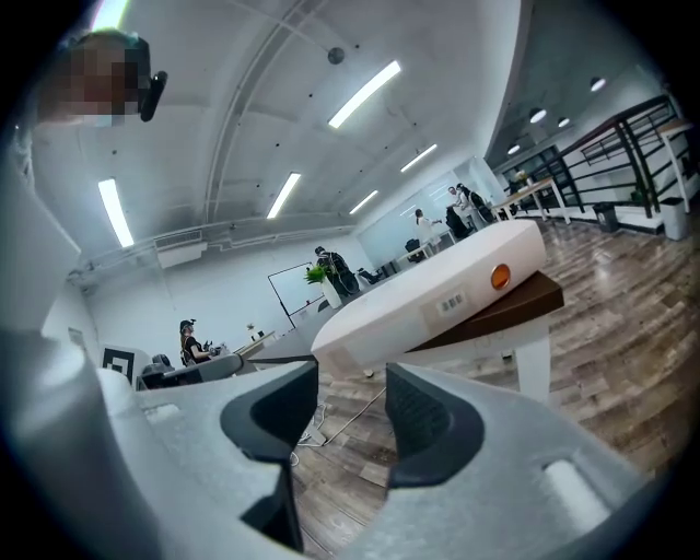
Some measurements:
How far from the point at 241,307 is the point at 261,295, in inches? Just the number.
22.7
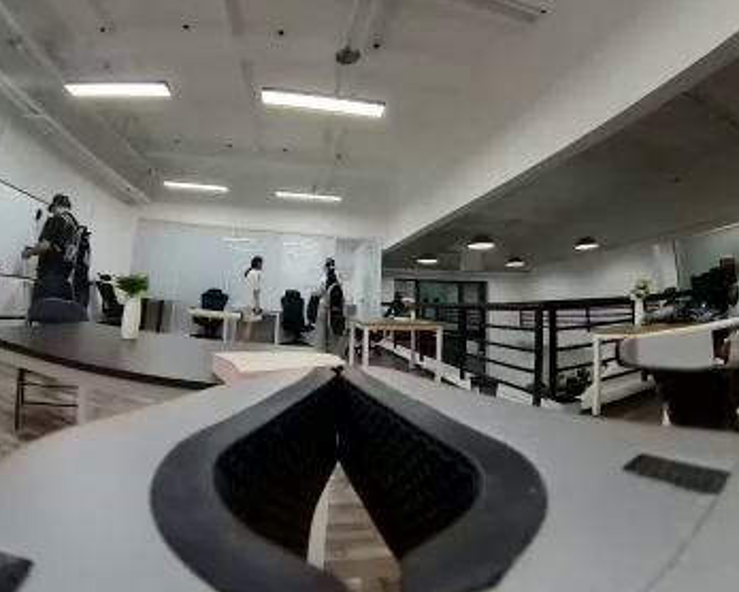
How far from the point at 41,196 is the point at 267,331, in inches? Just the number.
172.8
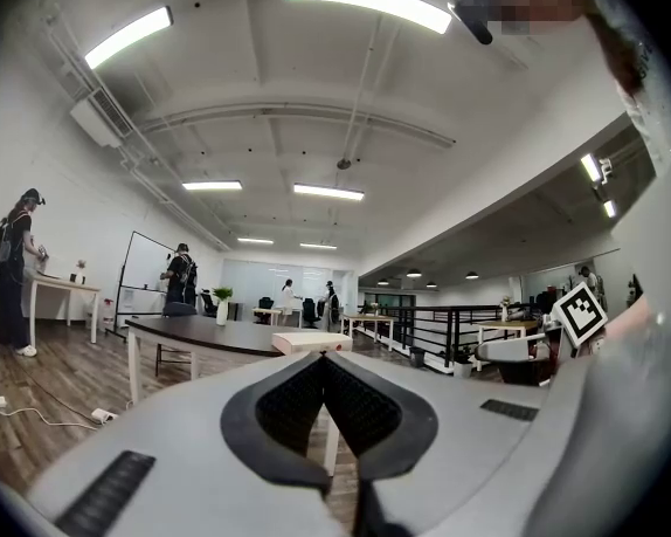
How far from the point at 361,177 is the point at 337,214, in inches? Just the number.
72.1
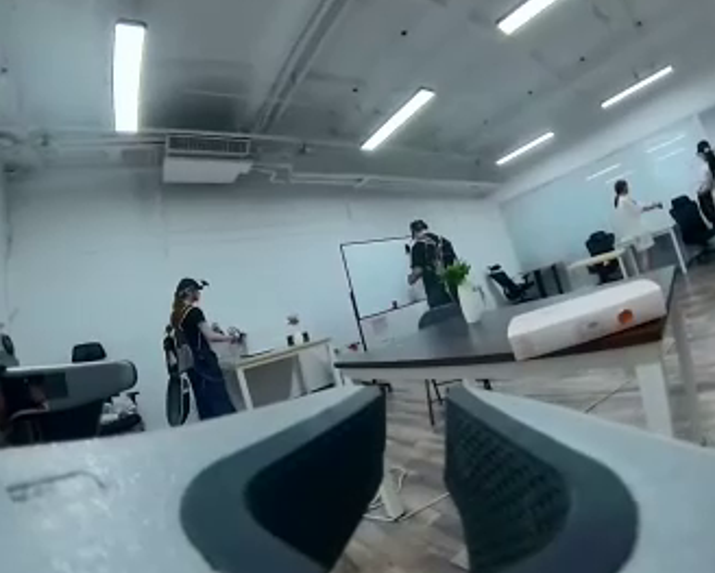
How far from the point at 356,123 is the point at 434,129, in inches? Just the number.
64.6
